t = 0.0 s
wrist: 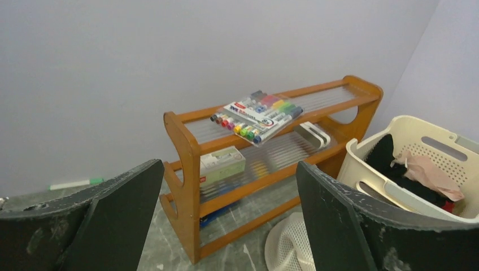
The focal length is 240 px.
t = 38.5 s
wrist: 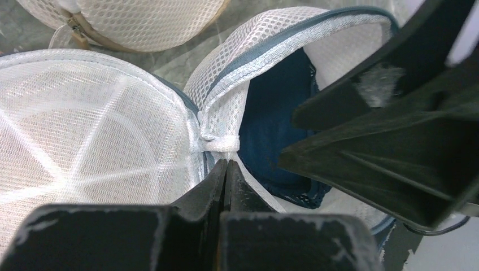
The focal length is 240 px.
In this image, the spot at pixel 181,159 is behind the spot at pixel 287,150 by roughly 1.1 in.
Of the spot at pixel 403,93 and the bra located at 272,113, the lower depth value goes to the spot at pixel 403,93.
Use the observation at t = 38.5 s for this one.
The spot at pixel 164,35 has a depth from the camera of 7.8 in.
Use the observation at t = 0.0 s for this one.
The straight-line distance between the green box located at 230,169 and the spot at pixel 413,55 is 29.0 in.
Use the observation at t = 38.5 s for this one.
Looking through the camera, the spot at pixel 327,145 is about 4.7 in away.
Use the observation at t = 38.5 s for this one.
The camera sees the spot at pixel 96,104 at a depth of 6.0 in.
